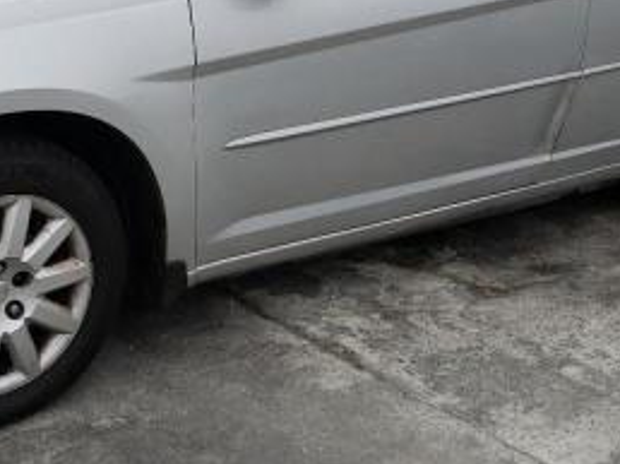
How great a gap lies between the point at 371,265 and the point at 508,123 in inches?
25.6

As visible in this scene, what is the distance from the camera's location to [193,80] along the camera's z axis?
10.2 feet

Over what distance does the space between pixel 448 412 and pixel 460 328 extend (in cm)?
52

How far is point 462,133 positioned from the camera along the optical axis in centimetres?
379

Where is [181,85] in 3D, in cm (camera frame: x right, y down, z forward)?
(-31, -36, 307)

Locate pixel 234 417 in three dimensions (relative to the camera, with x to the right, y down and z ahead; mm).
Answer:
(-191, 460, 3194)

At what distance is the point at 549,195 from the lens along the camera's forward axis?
423 centimetres

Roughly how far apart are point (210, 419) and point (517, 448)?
2.43ft

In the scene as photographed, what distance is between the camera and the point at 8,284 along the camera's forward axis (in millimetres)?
2897

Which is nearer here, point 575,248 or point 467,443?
point 467,443

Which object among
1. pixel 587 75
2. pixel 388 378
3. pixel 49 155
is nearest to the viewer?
pixel 49 155

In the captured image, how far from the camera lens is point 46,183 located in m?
2.88

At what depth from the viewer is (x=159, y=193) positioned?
3.14 meters

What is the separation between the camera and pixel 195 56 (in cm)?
309

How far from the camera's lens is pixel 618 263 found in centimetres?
439

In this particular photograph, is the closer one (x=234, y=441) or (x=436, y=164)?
(x=234, y=441)

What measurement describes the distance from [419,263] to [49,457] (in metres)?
1.67

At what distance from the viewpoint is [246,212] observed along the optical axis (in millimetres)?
3359

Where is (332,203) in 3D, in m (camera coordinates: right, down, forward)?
(0.06, -0.08, 3.56)

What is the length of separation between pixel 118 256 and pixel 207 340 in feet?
1.85

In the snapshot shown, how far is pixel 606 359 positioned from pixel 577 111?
85cm

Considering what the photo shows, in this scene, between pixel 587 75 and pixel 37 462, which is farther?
pixel 587 75

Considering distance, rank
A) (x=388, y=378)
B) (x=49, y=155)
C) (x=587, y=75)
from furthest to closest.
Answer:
(x=587, y=75) → (x=388, y=378) → (x=49, y=155)
